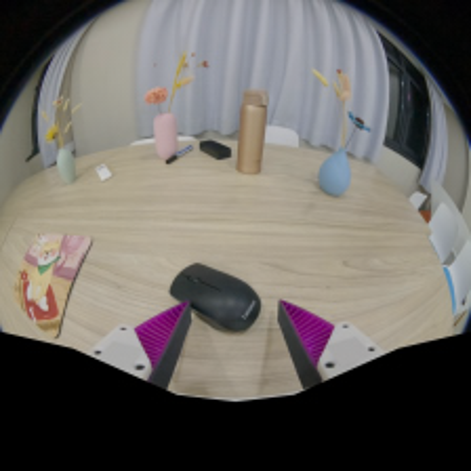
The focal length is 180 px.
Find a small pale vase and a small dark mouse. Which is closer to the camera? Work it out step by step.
Small pale vase: at (165, 125), depth ≈ 42.2 cm
Small dark mouse: at (221, 299), depth ≈ 17.9 cm
Depths: 17.9 < 42.2
Closer: small dark mouse
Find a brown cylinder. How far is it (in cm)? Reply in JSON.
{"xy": [253, 125], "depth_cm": 36.1}
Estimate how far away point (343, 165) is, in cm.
35.3
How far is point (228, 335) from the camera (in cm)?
18.0
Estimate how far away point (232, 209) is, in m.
0.34
